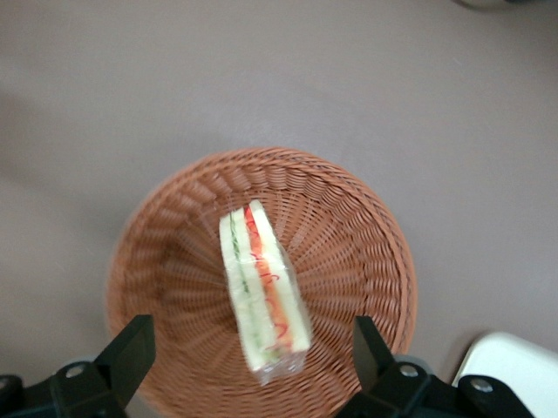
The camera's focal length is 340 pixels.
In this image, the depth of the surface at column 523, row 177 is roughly 38.0 cm.
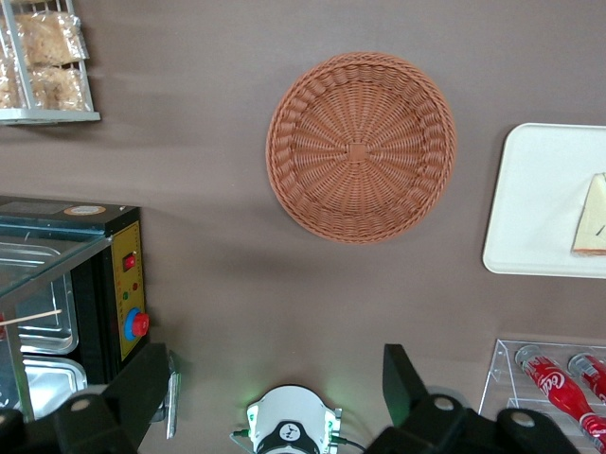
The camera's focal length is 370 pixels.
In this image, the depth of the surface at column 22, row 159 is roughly 64.5 cm.
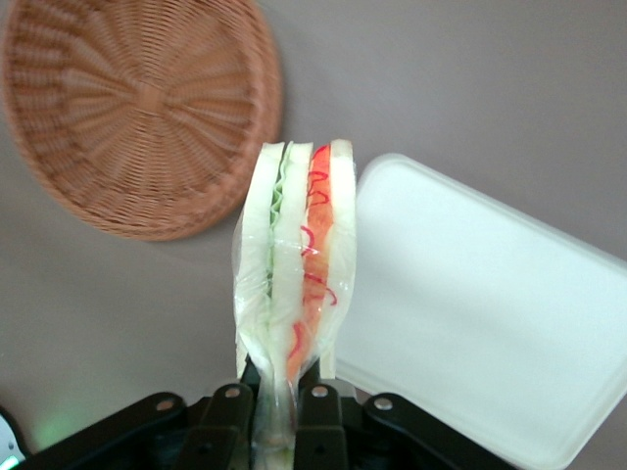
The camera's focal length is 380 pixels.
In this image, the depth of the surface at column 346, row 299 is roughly 14.8 cm.
